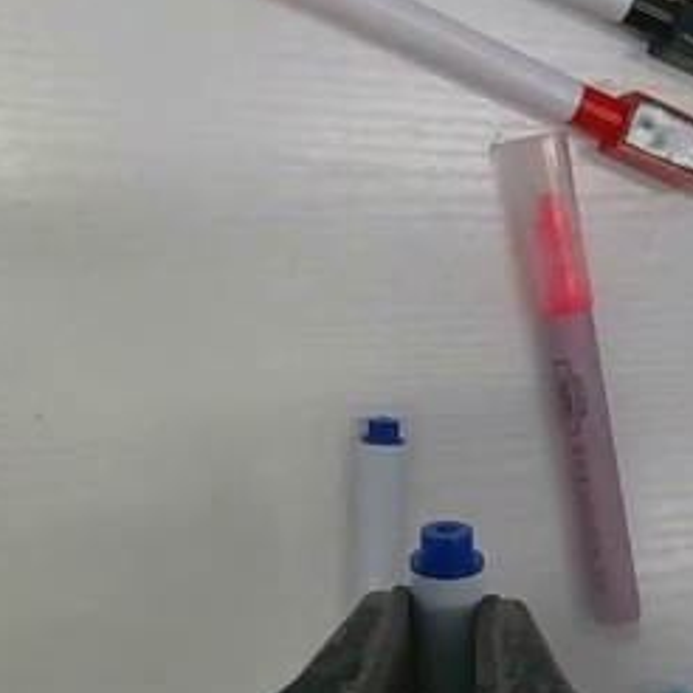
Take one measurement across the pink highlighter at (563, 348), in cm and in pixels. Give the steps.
Actual span ≈ 11.4 cm
Opposite edges: (529, 139), (610, 626)
Span in the image = √((610 − 529)² + (626 − 139)²) = 494 px
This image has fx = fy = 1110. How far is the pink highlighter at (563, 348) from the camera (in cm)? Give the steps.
Distance from the camera = focal length × actual span / span in the image = 1110 × 11.4 / 494 = 25.6 cm
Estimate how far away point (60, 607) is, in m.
0.232
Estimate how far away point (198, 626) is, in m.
0.242
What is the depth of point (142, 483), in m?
0.231
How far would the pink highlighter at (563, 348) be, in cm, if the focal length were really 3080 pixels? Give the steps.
Distance from the camera = focal length × actual span / span in the image = 3080 × 11.4 / 494 = 71.1 cm
